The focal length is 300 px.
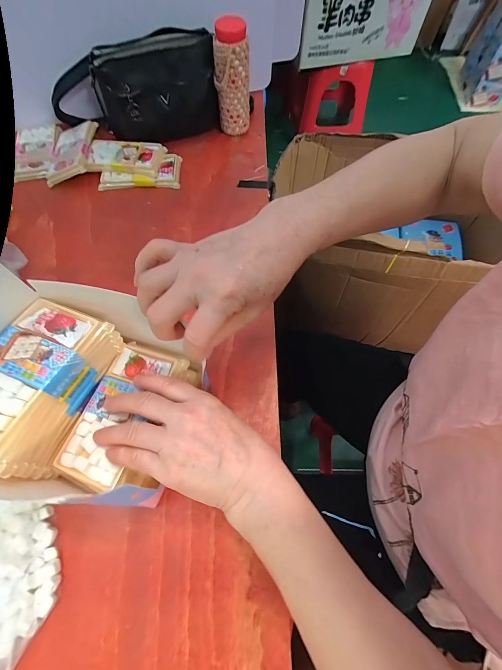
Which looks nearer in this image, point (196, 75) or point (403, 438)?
point (403, 438)

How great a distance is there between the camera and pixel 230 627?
0.926 ft

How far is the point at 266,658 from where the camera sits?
27.7cm

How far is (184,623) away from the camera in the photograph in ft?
0.936

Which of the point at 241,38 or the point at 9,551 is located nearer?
the point at 9,551

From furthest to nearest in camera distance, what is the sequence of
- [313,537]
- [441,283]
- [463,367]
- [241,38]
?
[441,283] → [241,38] → [463,367] → [313,537]

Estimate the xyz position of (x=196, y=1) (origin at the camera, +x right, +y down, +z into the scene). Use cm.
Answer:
(-14.5, -89.3, 81.3)

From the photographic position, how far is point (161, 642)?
27.8 cm

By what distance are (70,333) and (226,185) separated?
391mm

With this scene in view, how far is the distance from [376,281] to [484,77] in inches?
82.30

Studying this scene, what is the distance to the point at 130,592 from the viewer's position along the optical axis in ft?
0.962

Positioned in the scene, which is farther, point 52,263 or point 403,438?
point 52,263

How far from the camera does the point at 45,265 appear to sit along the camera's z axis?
0.457 meters

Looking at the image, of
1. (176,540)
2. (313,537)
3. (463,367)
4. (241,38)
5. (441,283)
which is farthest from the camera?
(441,283)

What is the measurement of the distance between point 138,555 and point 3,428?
0.613ft

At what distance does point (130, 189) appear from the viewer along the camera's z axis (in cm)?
52.2

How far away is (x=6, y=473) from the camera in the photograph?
228 millimetres

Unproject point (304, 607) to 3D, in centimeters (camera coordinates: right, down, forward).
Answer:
(3.8, 19.4, 21.7)

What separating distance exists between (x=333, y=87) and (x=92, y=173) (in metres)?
1.526

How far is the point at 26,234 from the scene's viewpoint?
476 mm

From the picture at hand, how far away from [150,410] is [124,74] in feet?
1.752

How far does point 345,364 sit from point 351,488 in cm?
21.8

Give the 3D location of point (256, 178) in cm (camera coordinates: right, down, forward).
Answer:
(0.9, -27.8, 54.2)
